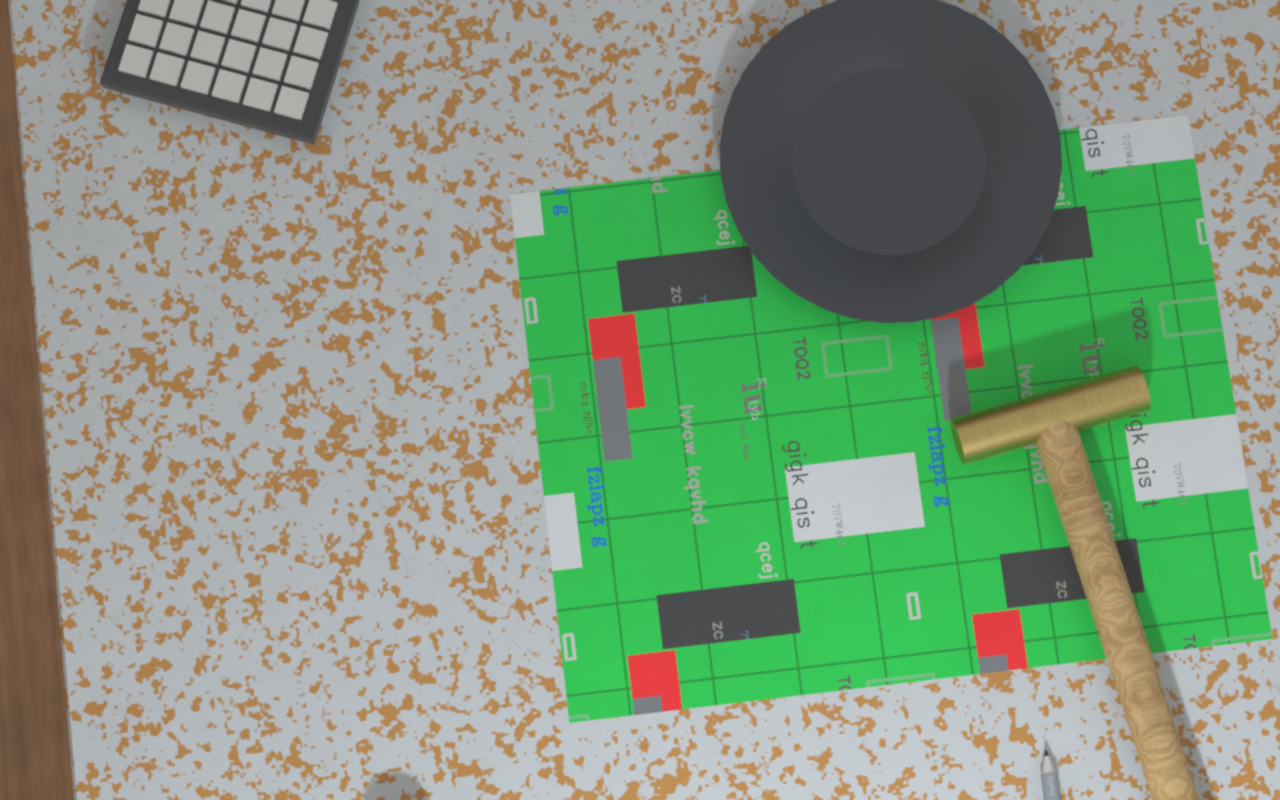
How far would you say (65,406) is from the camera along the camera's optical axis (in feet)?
5.28

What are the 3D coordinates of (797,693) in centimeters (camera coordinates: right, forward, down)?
(8.8, 157.2, 16.5)

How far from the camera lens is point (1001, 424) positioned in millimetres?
1573

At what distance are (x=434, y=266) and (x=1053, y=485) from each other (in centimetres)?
37.6

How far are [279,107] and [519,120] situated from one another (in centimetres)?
13.9

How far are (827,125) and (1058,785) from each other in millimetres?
401

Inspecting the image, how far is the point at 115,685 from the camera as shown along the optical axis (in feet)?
5.18

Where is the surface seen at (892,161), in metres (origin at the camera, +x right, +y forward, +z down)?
(0.147, 1.626, -0.139)

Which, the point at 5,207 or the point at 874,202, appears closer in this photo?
the point at 874,202

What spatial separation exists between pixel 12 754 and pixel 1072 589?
3.805 feet

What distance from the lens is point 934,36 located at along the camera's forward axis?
1.63m

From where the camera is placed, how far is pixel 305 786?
1.57 m

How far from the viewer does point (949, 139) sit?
162.8 cm

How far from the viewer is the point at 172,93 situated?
162.8 centimetres

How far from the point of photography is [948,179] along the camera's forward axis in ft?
5.33

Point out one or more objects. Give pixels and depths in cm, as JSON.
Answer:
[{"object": "hammer", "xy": [1093, 546], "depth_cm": 156.0}]

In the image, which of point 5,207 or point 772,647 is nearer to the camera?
point 772,647
